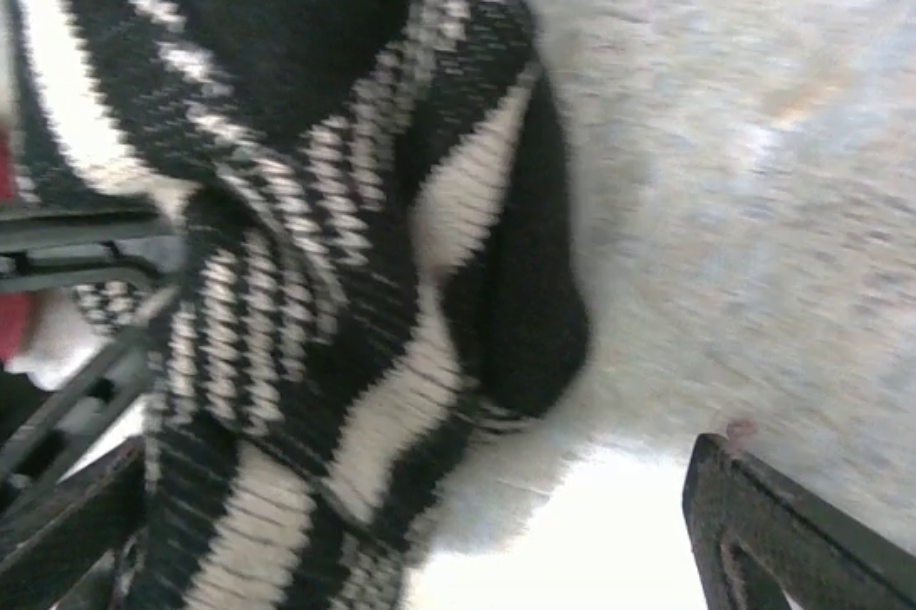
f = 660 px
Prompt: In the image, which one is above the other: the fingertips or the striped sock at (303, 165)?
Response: the striped sock at (303, 165)

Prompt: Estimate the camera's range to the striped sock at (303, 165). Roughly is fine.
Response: 79mm

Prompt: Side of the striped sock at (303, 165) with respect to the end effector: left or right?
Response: left

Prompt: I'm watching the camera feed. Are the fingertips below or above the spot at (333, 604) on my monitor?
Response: above

